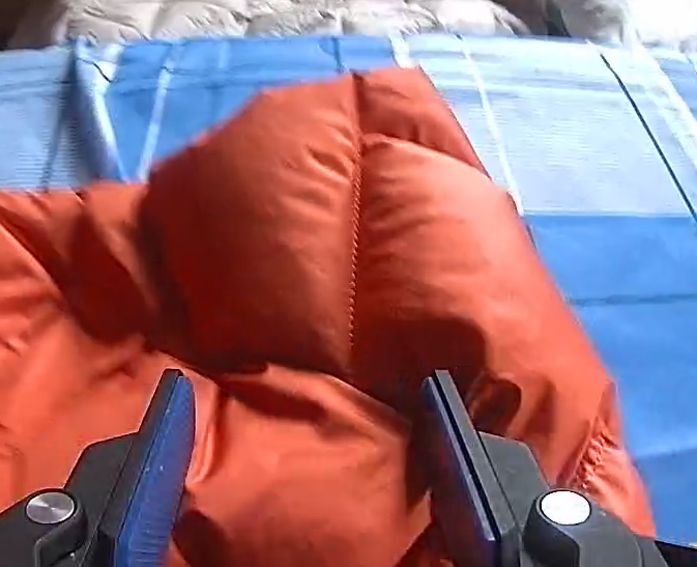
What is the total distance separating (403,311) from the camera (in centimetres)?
13.1

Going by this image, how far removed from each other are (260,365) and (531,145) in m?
0.223

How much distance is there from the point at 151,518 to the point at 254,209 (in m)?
0.082

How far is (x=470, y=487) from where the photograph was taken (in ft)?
0.286

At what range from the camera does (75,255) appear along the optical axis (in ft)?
0.559

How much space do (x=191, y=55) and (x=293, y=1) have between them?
36.2cm

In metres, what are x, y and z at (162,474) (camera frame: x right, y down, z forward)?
(-0.028, 0.029, 0.091)

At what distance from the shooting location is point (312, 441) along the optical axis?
0.414ft

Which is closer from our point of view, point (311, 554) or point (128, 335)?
point (311, 554)

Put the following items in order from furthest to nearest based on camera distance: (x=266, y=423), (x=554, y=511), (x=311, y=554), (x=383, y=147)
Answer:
1. (x=383, y=147)
2. (x=266, y=423)
3. (x=311, y=554)
4. (x=554, y=511)

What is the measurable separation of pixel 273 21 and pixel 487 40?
0.280m

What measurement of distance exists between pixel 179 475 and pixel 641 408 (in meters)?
0.184

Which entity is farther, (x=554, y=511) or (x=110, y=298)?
(x=110, y=298)

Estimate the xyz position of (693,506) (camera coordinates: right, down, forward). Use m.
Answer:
(0.124, 0.081, 0.196)

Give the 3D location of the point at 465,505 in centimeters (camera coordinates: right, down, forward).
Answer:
(1.7, 3.1, 8.7)

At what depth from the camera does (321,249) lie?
0.142 m

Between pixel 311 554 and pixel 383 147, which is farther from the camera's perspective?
pixel 383 147

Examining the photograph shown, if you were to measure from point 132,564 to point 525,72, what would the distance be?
0.353 metres

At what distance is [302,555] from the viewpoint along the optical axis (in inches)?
4.21

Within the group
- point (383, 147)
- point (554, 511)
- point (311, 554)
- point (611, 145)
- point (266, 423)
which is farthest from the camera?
point (611, 145)

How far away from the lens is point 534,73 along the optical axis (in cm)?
35.8

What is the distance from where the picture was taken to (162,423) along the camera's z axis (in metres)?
0.098

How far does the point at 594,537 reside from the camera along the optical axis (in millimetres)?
73
